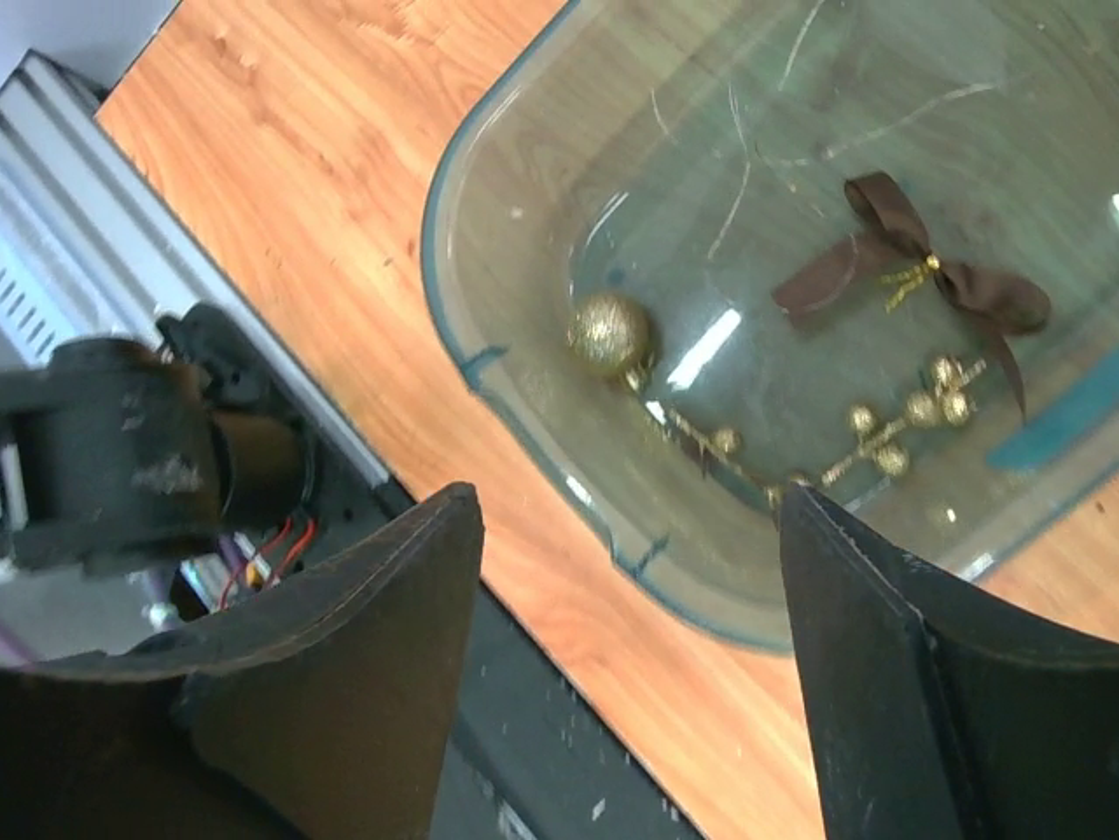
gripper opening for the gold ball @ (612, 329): 3.8 cm
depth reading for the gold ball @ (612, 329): 32.7 cm
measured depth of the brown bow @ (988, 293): 30.7 cm
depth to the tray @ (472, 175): 29.5 cm
